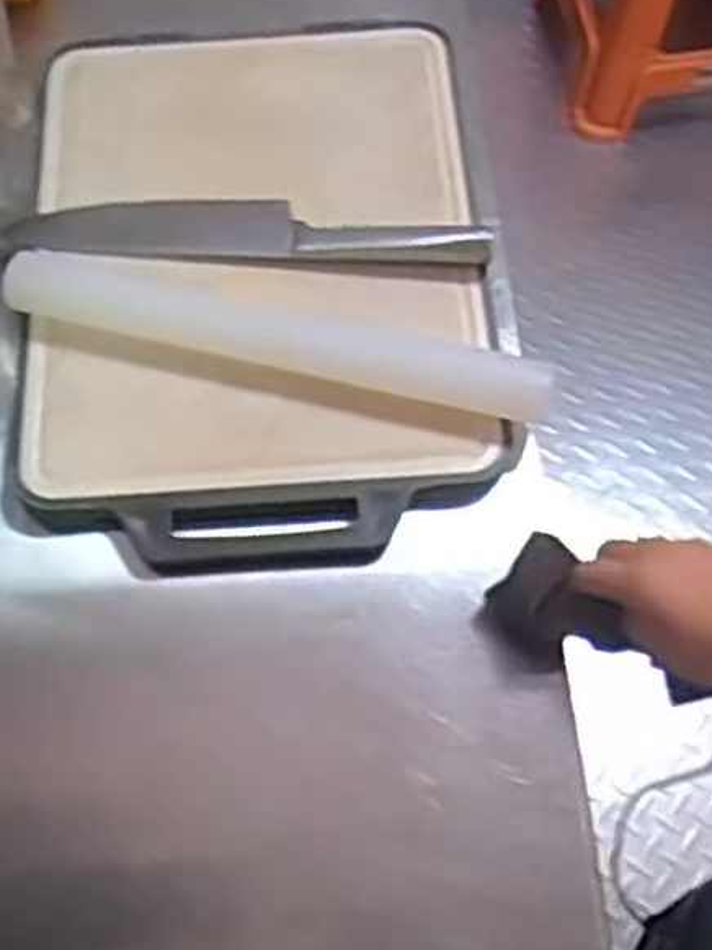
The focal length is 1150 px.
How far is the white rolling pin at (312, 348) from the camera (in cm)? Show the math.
Edge pixels: (3, 275), (552, 390)
Actual span ≈ 35.0 cm
Span in the image = √((552 − 3)² + (390 − 275)²) = 561 px
Depth = focal length × actual span ÷ span in the image = 1150 × 35.0 ÷ 561 = 71.7 cm
